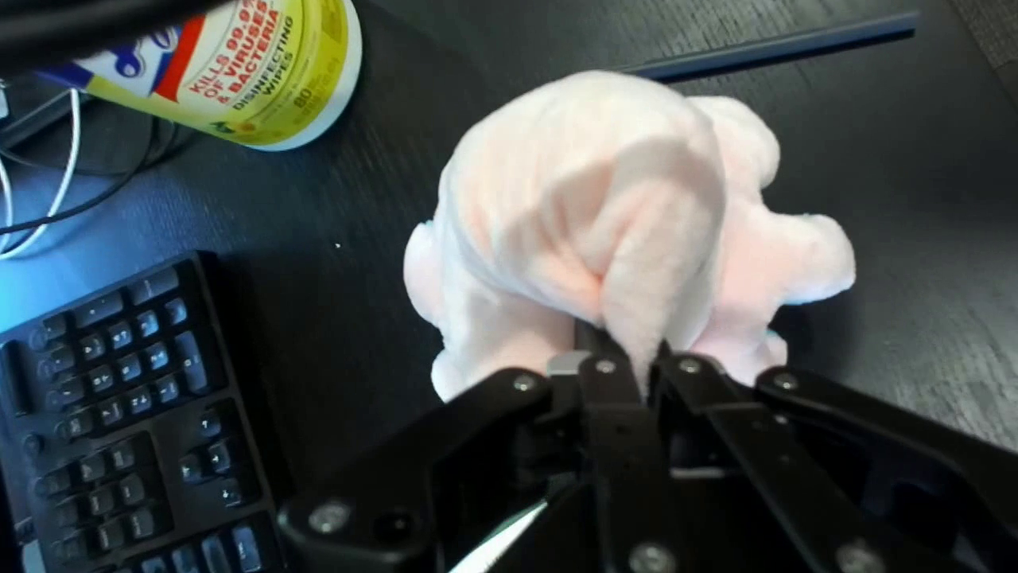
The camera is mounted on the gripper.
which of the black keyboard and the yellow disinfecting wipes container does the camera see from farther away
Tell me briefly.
the black keyboard
